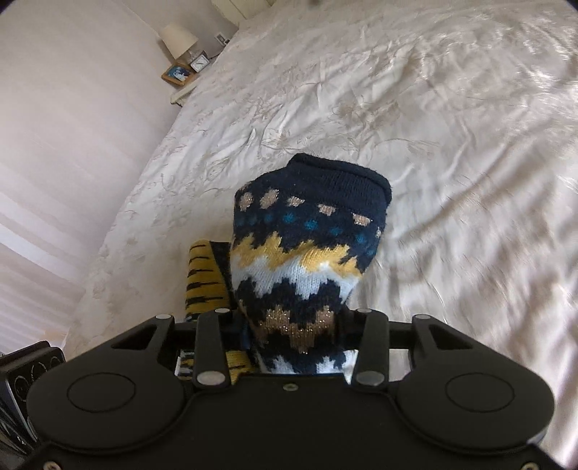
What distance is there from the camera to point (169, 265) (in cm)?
43.7

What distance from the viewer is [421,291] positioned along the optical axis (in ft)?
0.714

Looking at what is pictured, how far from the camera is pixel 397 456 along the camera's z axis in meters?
0.033

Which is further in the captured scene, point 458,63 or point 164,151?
point 164,151

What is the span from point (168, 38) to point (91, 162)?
0.909 m

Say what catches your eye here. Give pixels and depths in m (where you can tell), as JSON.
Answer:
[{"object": "wide bed", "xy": [415, 109], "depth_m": 0.304}, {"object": "knitted garment", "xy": [307, 246]}]

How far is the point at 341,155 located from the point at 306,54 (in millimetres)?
409

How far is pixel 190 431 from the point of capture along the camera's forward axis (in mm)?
40

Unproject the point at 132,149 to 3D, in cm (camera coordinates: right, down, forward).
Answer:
(-91.4, -52.3, 127.4)

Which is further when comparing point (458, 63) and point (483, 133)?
point (458, 63)

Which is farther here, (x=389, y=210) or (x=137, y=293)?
(x=137, y=293)

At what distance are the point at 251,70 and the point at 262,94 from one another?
22.2cm

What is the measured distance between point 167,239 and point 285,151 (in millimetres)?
276

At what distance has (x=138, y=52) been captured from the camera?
1183mm

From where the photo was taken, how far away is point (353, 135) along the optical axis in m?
0.348

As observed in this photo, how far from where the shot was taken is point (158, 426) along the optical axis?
38 mm

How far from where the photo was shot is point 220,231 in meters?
0.401

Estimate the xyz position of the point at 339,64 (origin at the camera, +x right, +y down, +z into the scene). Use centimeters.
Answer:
(9.4, -35.9, 45.6)
